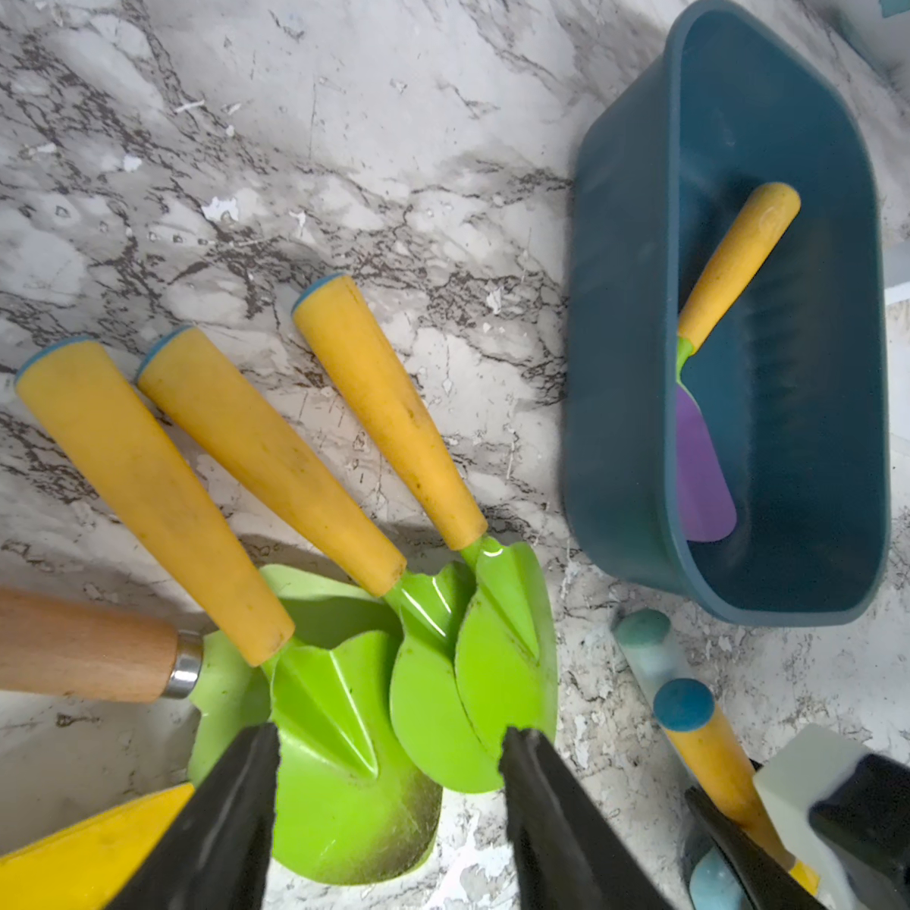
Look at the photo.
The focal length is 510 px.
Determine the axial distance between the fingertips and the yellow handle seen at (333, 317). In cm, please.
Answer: around 11.2 centimeters
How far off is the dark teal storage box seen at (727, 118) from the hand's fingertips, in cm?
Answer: around 32.8 centimeters
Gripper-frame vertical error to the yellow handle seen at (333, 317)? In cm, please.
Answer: 5.2 centimeters up
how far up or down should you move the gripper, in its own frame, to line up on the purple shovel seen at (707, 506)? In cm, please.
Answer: 5.0 centimeters down
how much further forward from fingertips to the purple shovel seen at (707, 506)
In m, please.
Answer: around 0.165 meters
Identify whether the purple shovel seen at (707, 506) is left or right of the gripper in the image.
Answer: right
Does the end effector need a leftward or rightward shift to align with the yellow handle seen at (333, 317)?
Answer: left
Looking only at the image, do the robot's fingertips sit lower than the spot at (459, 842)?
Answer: no
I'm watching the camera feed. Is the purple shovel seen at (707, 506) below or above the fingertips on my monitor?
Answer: above
